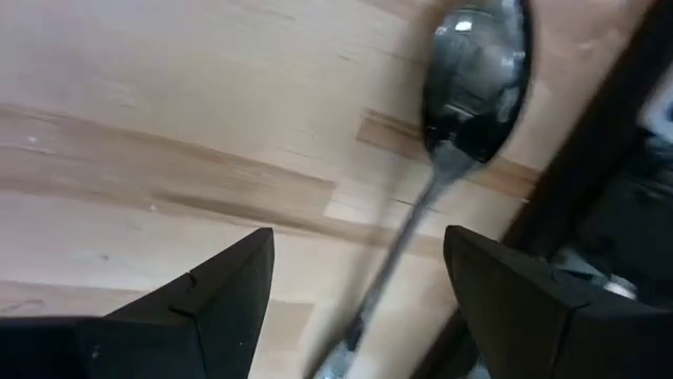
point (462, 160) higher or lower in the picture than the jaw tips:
higher
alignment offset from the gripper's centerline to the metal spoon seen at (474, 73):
right by 0.036 m, up by 0.051 m
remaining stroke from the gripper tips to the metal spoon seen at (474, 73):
0.024 m
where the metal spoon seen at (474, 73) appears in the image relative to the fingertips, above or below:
above
